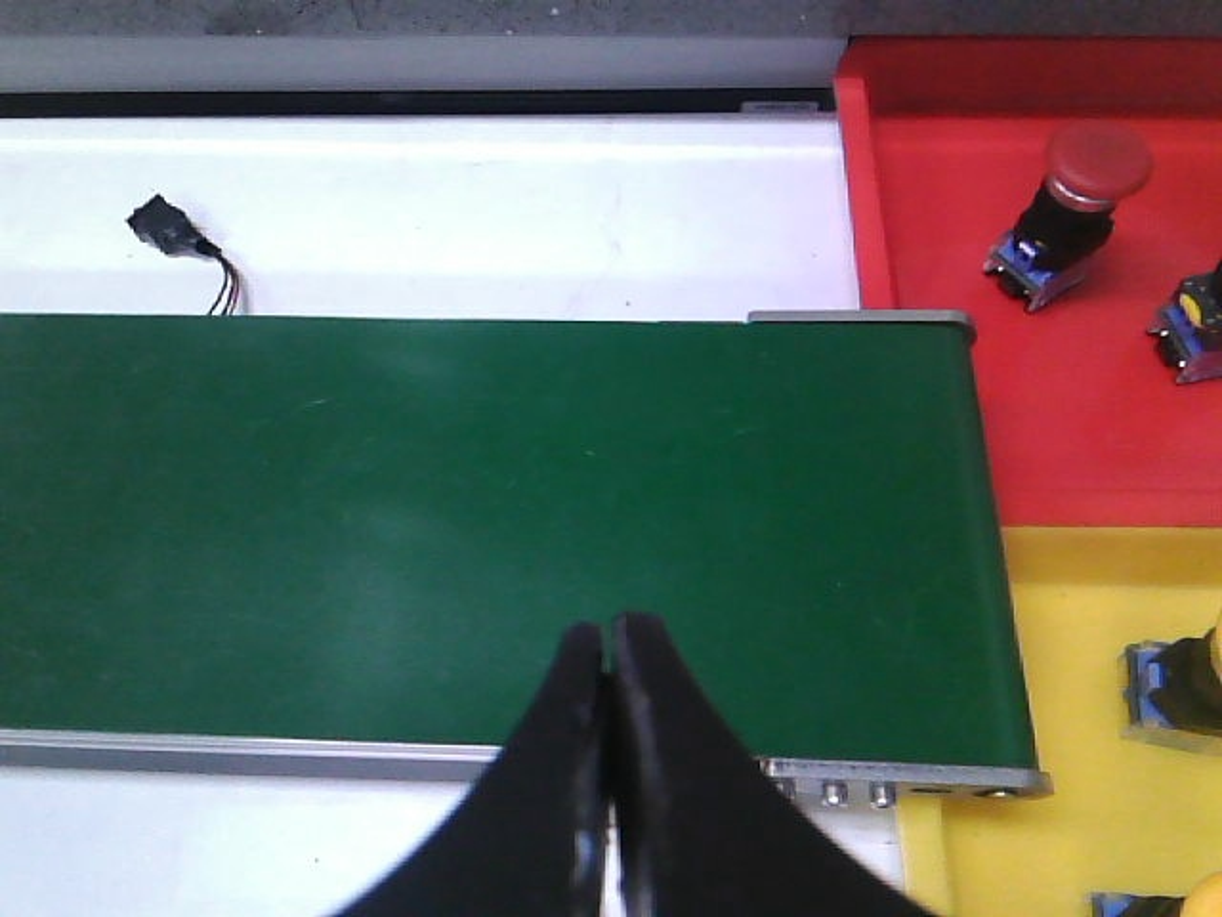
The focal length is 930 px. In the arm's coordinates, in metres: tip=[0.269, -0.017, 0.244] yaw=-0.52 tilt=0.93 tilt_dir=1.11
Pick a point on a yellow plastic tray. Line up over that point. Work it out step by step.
Yellow plastic tray: pixel (1131, 822)
Going straight down, the gripper lands at: (678, 872)
Error right in the picture ≈ 0.145 m
Error up in the picture ≈ 0.017 m
Picture right, in the arm's axes = (cos(yaw), sin(yaw)) = (cos(-0.52), sin(-0.52)) = (0.868, -0.497)
Picture up, in the arm's axes = (-sin(yaw), cos(yaw)) = (0.497, 0.868)
Move = error right × picture right + error up × picture up = 0.145 × (0.868, -0.497) + 0.017 × (0.497, 0.868) = (0.134, -0.057) m
New position = tip + move = (0.269, -0.017) + (0.134, -0.057) = (0.403, -0.074) m
Distance to move = √(0.134² + (-0.057)²) = 0.146 m
Lined up before the move (within 0.02 m)? 0.146 ≥ 0.02, so no
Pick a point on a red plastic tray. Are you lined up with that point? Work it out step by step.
Red plastic tray: pixel (1096, 440)
Going straight down, the gripper lands at: (678, 872)
Error right in the picture ≈ 0.171 m
Error up in the picture ≈ 0.154 m
Picture right, in the arm's axes = (cos(yaw), sin(yaw)) = (cos(-0.52), sin(-0.52)) = (0.868, -0.497)
Picture up, in the arm's axes = (-sin(yaw), cos(yaw)) = (0.497, 0.868)
Move = error right × picture right + error up × picture up = 0.171 × (0.868, -0.497) + 0.154 × (0.497, 0.868) = (0.225, 0.049) m
New position = tip + move = (0.269, -0.017) + (0.225, 0.049) = (0.494, 0.032) m
Distance to move = √(0.225² + 0.049²) = 0.230 m
Lined up (within 0.02 m)? 0.230 ≥ 0.02, so no
